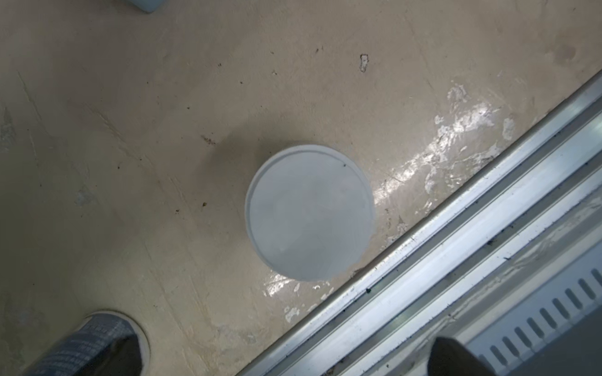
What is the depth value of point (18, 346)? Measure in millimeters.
241 mm
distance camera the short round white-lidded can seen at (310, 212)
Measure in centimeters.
15.0 cm
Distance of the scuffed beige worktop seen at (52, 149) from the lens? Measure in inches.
8.6 in
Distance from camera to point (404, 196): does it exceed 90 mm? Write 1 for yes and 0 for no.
1
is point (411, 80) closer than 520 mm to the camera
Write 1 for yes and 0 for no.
1
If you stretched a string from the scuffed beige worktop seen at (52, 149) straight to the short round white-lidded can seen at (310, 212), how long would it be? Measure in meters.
0.201 m
